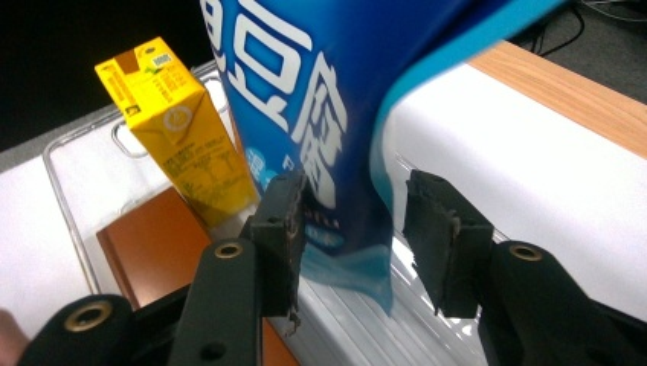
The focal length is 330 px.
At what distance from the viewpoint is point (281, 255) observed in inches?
2.92

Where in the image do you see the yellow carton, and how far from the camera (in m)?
(180, 130), 0.171 m

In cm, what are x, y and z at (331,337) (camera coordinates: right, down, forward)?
(0.5, 9.3, 19.7)

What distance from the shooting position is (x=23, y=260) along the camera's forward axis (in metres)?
0.242

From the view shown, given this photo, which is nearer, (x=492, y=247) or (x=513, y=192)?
(x=492, y=247)

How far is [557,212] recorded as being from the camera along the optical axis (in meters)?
0.231

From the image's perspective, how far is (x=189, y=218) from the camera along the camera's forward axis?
184mm

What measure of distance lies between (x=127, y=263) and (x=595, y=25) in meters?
1.867

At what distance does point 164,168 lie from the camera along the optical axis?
18.0 cm

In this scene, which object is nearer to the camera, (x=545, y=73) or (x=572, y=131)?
(x=572, y=131)

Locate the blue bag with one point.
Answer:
[321, 115]

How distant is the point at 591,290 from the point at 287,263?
218 mm

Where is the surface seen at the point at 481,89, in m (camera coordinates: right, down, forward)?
(0.148, -0.087, 0.309)

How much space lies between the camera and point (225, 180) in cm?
21.5

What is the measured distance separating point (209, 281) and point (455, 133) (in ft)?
0.868

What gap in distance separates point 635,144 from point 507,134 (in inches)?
4.54

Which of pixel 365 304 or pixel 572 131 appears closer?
pixel 365 304

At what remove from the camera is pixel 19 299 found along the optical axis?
0.740ft

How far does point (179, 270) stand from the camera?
16.6cm
